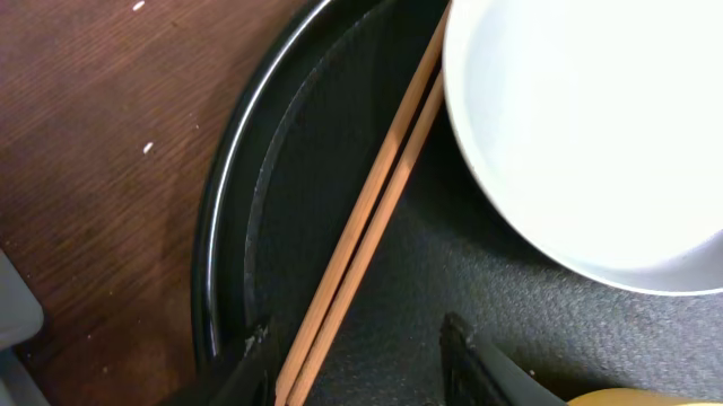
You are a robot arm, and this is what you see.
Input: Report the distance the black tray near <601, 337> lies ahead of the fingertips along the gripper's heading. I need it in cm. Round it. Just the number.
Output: 5
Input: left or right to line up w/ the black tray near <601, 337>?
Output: right
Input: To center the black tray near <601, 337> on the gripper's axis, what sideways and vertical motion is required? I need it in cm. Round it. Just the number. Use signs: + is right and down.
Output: [11, 6]
